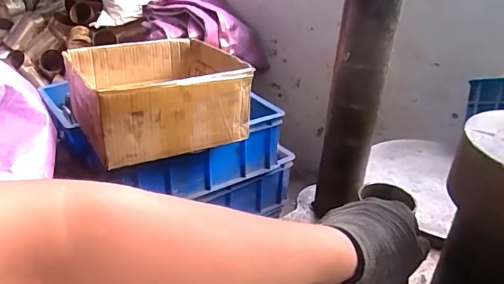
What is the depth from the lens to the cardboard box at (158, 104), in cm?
85.2
